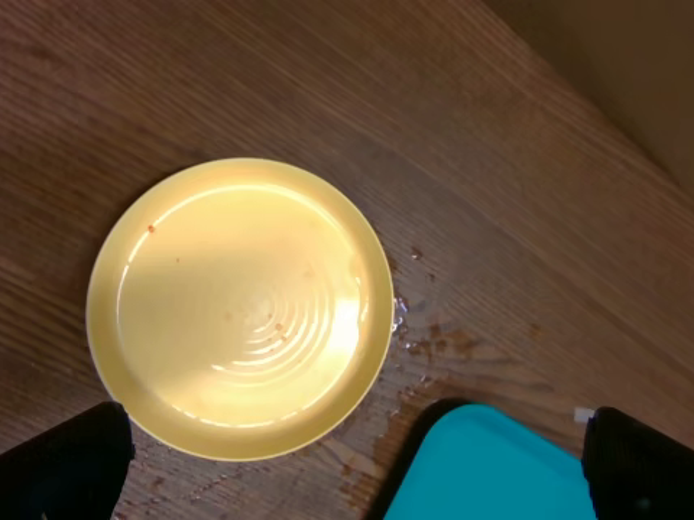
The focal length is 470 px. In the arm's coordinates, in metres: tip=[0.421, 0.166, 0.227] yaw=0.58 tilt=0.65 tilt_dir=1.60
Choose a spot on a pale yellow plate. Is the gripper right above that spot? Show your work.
Pale yellow plate: pixel (242, 301)
Where the gripper would land: (227, 340)
Error right in the picture: about 0.008 m
Error up in the picture: about 0.026 m
Picture right, in the arm's axes = (cos(yaw), sin(yaw)) = (cos(0.58), sin(0.58)) = (0.836, 0.548)
Picture up, in the arm's axes = (-sin(yaw), cos(yaw)) = (-0.548, 0.836)
Move = error right * picture right + error up * picture up = 0.008 * (0.836, 0.548) + 0.026 * (-0.548, 0.836) = (-0.008, 0.026) m
New position = tip + move = (0.421, 0.166) + (-0.008, 0.026) = (0.413, 0.192) m
Length of the move = sqrt((-0.008)^2 + 0.026^2) = 0.027 m
Lined up (within 0.02 m)? 0.027 >= 0.02, so no
